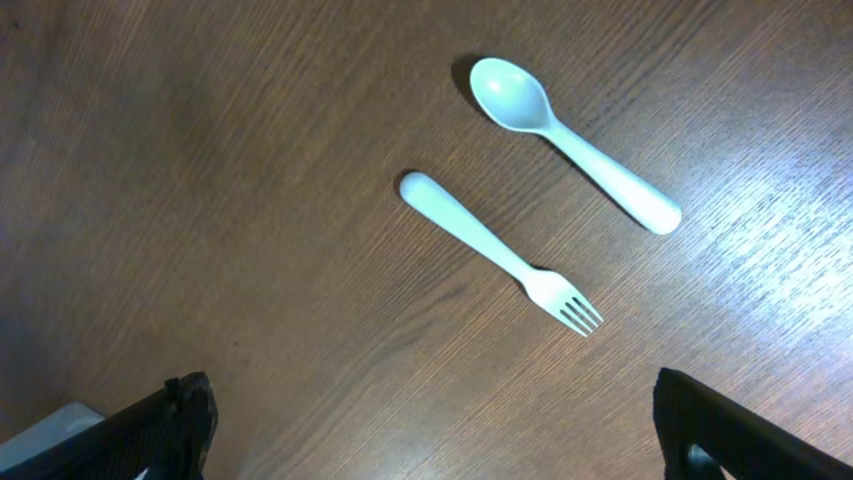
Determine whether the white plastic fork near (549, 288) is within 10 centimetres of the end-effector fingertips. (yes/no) no
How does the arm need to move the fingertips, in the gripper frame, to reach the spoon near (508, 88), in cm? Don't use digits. five centimetres right, then five centimetres up, then twenty centimetres forward
